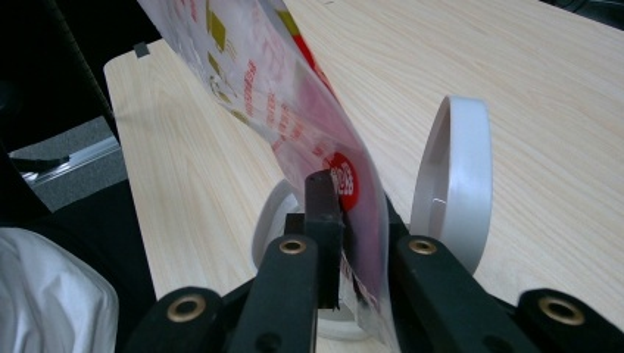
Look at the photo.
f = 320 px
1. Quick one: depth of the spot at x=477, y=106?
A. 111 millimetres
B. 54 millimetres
A.
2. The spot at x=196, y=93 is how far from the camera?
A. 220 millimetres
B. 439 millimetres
B.
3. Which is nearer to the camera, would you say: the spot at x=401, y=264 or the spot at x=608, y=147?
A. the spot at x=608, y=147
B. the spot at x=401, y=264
B.
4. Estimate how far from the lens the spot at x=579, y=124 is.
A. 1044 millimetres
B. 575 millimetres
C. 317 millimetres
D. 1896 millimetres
C.
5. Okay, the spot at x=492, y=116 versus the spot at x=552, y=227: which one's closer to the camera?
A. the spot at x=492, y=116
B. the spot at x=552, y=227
B.
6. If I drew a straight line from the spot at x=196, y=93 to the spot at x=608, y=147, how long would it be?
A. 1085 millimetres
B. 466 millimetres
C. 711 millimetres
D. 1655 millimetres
B.
